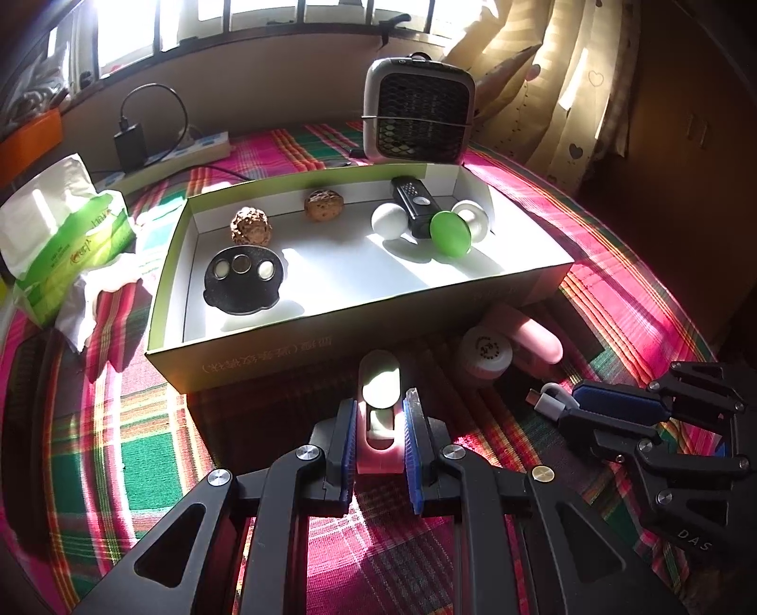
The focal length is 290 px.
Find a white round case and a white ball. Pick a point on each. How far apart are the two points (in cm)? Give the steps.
White round case: pixel (485, 355), depth ≈ 12.8 cm
White ball: pixel (388, 219), depth ≈ 18.8 cm
Offset in the image plane ≈ 9.4 cm
Depth offset = 18.8 - 12.8 = 6.0 cm
Straight-line distance = sqrt(offset in the image plane^2 + depth offset^2) = sqrt(9.4^2 + 6.0^2) = 11.2 cm
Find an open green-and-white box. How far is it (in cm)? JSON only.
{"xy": [331, 350], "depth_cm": 12.9}
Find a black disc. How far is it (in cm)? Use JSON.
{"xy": [245, 279], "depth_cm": 14.4}
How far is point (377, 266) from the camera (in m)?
0.184
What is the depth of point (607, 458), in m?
0.088
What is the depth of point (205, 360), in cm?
10.2
